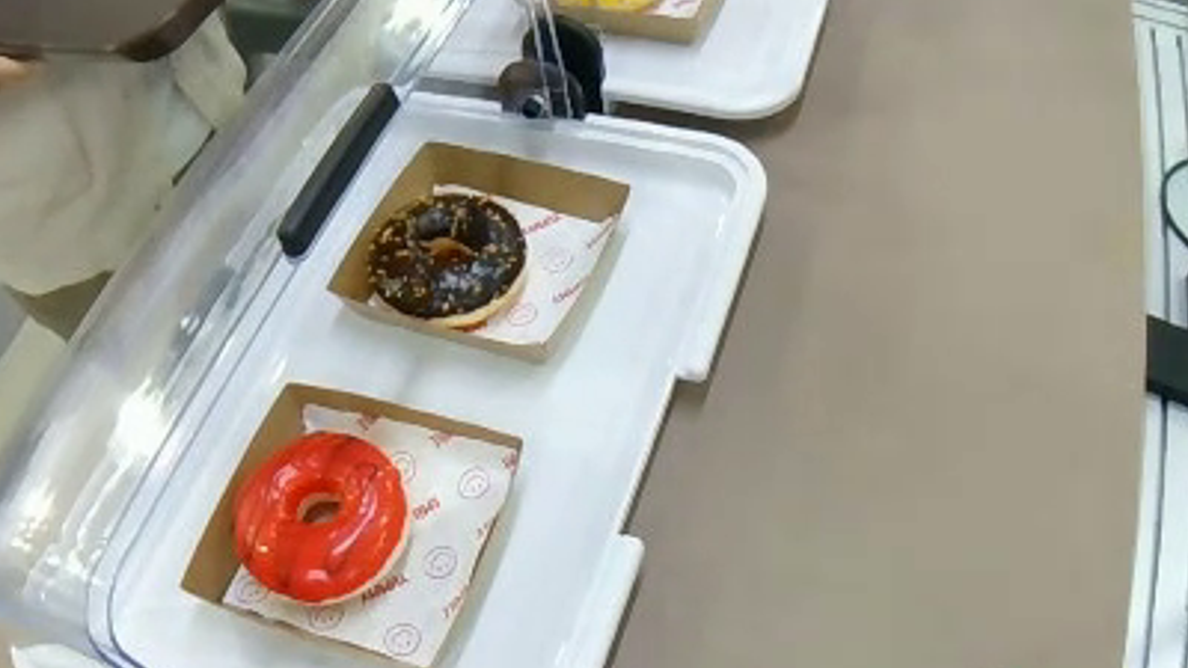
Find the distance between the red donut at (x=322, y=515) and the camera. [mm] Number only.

533

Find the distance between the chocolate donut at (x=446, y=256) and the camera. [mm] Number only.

614

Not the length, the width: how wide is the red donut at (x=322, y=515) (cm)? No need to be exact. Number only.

9

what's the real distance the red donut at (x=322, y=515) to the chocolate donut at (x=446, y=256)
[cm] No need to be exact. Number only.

17

